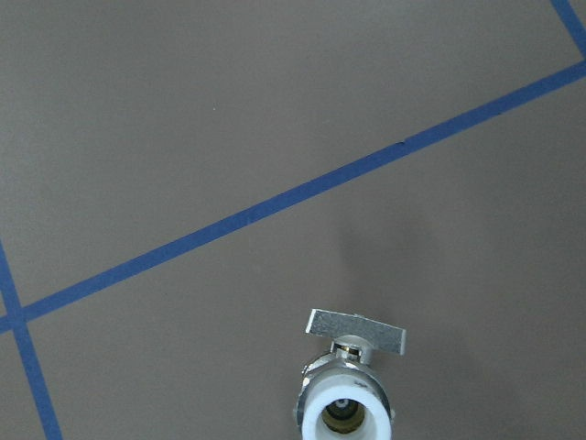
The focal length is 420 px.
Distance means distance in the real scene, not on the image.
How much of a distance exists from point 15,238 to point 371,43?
0.268 metres

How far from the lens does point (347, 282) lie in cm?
26.2

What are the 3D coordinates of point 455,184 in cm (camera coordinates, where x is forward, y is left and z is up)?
(26.5, -10.1, 2.3)

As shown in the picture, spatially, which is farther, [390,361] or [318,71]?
[318,71]

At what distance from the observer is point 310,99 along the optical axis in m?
0.279

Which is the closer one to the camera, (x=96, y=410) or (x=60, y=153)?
(x=96, y=410)

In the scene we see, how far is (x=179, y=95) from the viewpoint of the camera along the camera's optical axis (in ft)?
0.934

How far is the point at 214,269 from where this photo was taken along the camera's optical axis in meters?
0.269

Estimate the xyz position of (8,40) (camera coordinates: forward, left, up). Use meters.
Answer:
(0.298, 0.201, 0.128)

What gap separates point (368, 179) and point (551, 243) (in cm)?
11.7

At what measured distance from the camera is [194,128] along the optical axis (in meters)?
0.281

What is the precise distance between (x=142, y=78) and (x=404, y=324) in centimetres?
23.4

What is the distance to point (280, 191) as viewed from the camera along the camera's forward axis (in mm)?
272

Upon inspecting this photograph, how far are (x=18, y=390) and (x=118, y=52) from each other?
230mm

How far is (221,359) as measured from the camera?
0.261 m

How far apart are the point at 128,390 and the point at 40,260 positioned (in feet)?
0.333

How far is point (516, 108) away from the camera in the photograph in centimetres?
26.9

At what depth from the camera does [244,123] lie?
27.9cm

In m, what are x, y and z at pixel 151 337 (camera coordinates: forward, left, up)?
(0.266, 0.088, -0.072)

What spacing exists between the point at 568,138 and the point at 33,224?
348 mm
